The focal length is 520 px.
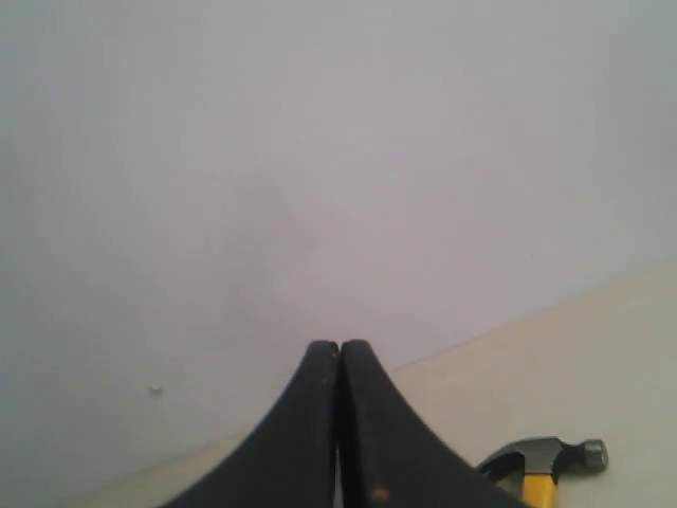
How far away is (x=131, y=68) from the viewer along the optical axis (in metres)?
0.599

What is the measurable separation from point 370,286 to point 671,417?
0.353 m

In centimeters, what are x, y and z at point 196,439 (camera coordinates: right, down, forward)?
(-21.7, 31.7, 81.2)

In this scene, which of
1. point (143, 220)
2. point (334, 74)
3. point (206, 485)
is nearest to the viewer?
point (206, 485)

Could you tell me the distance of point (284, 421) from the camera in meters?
0.082

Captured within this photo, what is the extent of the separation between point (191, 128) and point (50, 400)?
0.487 metres

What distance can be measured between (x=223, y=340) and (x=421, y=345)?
27.8 cm

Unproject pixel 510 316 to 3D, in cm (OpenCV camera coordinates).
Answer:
(23.3, 11.0, 70.2)

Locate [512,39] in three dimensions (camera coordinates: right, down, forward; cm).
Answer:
(19.1, -21.2, 57.1)

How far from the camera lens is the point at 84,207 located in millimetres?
666

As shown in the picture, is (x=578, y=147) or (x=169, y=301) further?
(x=169, y=301)

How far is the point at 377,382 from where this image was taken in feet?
0.313

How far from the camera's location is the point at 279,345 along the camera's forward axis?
73.8 centimetres

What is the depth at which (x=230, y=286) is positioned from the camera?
27.65 inches

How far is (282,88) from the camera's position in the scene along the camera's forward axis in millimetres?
599

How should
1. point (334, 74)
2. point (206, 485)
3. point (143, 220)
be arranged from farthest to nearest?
point (143, 220)
point (334, 74)
point (206, 485)

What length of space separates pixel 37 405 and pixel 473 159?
2.392 feet

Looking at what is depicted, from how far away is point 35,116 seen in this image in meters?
0.625

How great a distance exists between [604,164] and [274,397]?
543 mm

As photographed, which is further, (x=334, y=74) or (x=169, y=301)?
(x=169, y=301)

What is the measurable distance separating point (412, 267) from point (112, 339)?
0.434 meters

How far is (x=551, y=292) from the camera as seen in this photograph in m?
0.686

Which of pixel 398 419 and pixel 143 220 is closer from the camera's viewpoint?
pixel 398 419
